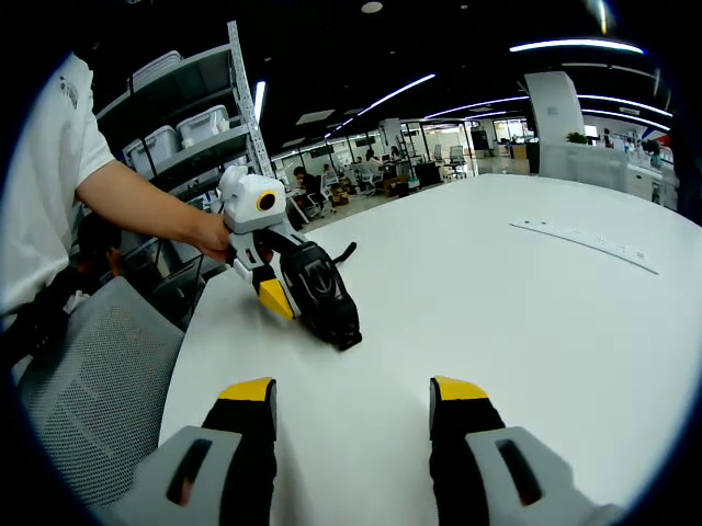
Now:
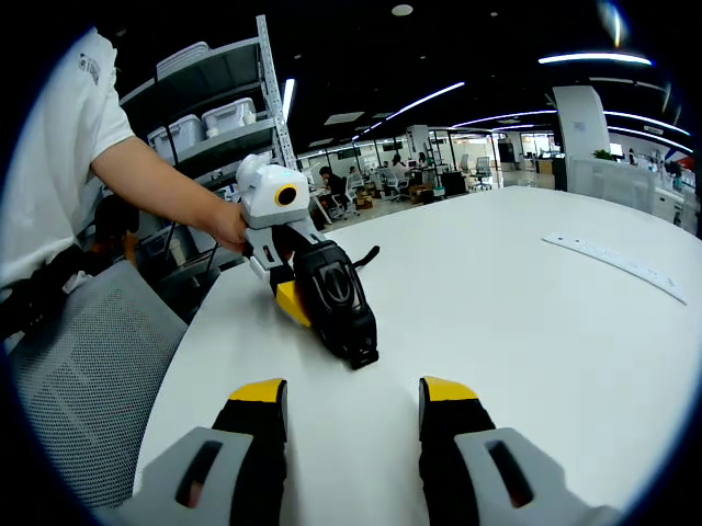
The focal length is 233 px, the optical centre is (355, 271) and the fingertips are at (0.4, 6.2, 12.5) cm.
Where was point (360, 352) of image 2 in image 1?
[346, 335]
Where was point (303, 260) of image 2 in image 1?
[291, 260]
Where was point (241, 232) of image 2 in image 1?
[225, 238]
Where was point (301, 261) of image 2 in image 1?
[289, 261]
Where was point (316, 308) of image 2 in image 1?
[304, 300]
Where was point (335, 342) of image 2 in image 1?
[322, 329]
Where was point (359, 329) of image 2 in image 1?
[342, 315]
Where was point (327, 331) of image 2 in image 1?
[315, 319]
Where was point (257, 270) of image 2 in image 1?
[241, 272]
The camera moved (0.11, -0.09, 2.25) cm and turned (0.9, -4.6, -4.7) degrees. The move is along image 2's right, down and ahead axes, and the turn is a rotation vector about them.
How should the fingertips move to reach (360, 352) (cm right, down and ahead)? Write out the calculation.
In image 1: (346, 335)
Lens distortion: too large to triangulate
Depth ≈ 16.5 cm
Right of the camera ≈ 0.4 cm
Down from the camera ≈ 6.0 cm
Offset = (right, down, depth) - fingertips = (0.4, 6.0, 16.5) - (0.4, 6.2, 12.5) = (0.0, -0.2, 4.0) cm
Between the fingers? no
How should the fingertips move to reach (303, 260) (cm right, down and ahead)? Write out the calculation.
In image 1: (291, 260)
Lens distortion: small
Corrected for the turn = (291, 260) rotated by (-0.9, 4.6, 4.7) degrees = (312, 259)
Shift in x = 312 - 303 = 9 px, too small to triangulate
Depth ≈ 18.0 cm
Right of the camera = (x - centre x) * depth / focal length = (303 - 355) * 18.0 / 233 = -4.0 cm
Down from the camera = (y - centre y) * depth / focal length = (260 - 271) * 18.0 / 233 = -0.8 cm
Offset = (right, down, depth) - fingertips = (-4.0, -0.8, 18.0) - (0.4, 6.2, 12.5) = (-4.4, -7.0, 5.5) cm
Between the fingers? no
